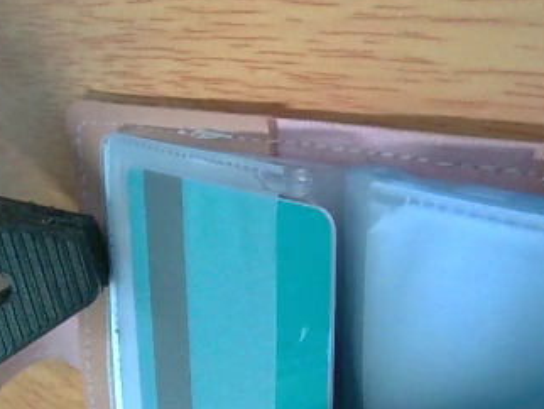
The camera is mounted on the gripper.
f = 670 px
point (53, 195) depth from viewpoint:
15.9 centimeters.
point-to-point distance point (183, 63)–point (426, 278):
6.2 centimeters.
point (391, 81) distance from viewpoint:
9.1 centimeters.
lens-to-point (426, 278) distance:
8.3 centimeters.
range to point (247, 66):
10.9 centimeters.
